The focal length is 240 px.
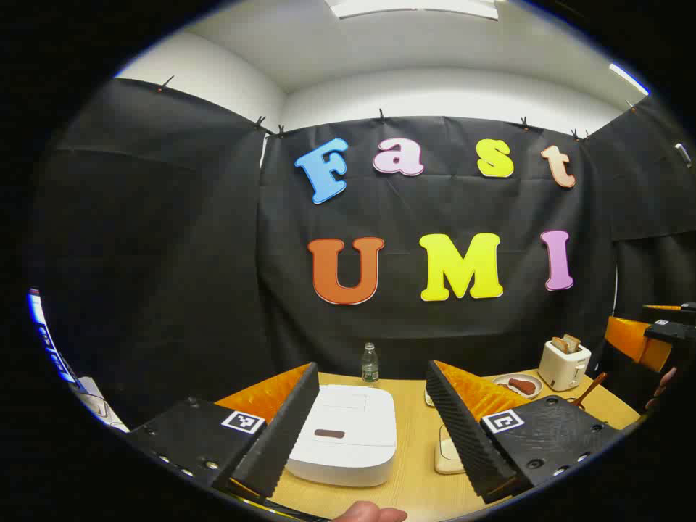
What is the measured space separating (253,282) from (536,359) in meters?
1.27

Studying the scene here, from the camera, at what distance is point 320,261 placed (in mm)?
921

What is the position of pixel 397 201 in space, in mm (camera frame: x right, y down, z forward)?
(192, -267, 873)

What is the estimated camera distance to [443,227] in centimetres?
81.4

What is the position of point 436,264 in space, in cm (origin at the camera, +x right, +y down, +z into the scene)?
(32.5, 1.3, 80.6)

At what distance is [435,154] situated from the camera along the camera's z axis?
0.84 metres

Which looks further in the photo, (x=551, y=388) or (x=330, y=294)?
(x=330, y=294)

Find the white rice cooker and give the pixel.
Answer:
[345,442]

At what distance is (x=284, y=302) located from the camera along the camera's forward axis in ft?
3.01

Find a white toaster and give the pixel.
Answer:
(564, 365)

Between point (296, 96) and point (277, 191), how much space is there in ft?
2.69

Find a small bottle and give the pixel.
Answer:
[369, 364]

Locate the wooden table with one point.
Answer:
(417, 464)

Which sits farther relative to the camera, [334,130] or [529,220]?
[334,130]

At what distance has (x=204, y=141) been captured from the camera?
2.263 ft

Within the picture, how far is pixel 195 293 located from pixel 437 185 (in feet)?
3.34

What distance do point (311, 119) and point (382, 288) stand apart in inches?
41.35

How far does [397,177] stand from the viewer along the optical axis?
879 millimetres

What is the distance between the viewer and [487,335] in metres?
0.72

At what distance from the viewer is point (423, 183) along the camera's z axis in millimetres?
846

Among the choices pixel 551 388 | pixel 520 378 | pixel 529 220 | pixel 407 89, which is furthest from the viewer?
pixel 407 89

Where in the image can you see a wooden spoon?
(588, 391)
